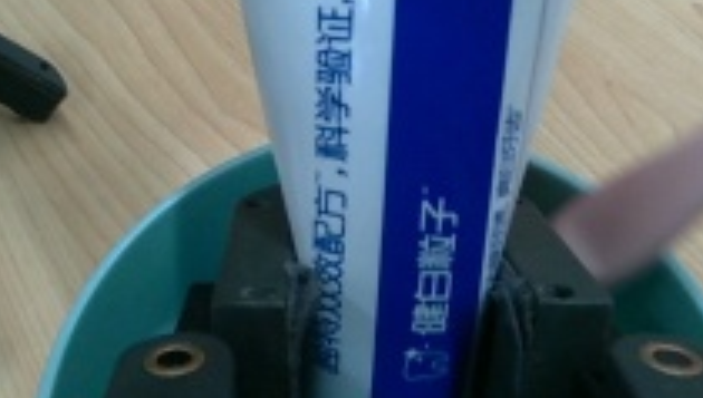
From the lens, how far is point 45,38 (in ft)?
0.932

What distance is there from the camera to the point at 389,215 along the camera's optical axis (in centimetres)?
7.1

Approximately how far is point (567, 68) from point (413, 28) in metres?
0.210

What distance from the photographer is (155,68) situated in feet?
0.885

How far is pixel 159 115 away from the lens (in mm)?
256

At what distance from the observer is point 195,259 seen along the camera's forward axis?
0.097m

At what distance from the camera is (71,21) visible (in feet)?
0.950

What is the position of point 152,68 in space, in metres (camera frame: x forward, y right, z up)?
(0.270, -0.075, 0.049)

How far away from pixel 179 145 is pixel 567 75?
0.137 meters

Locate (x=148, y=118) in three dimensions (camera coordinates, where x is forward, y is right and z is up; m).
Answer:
(0.255, -0.072, 0.028)

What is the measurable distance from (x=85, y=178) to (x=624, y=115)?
18.1 cm

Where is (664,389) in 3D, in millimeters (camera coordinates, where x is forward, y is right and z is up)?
(63, 26, -16)

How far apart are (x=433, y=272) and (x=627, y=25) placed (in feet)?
0.754

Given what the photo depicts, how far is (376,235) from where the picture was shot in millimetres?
72

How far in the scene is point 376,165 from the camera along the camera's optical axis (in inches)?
2.73

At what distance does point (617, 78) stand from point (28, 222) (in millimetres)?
204

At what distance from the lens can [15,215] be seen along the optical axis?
0.762ft

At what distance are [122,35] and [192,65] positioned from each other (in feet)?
0.119
